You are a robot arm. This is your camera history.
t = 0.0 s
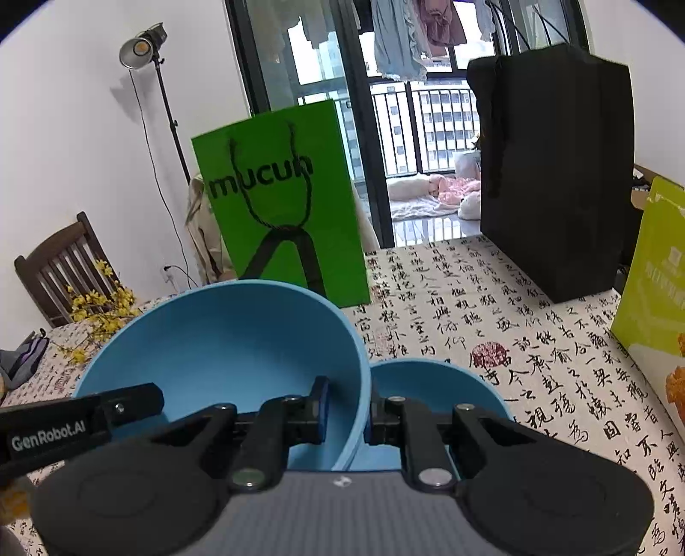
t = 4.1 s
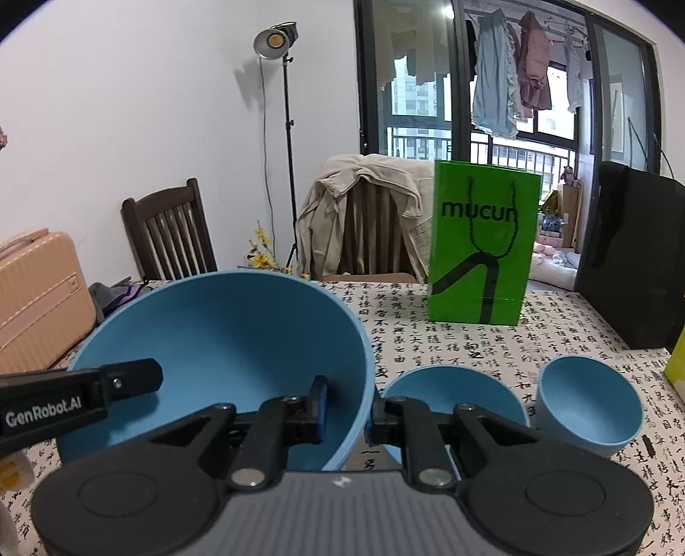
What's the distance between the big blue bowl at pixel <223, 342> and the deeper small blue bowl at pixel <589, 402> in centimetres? 44.8cm
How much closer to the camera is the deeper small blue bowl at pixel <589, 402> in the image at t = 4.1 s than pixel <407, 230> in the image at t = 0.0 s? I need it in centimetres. 234.4cm
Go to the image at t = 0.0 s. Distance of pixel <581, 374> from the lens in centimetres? 27.3cm
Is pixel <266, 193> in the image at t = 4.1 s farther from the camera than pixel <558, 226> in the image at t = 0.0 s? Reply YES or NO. YES
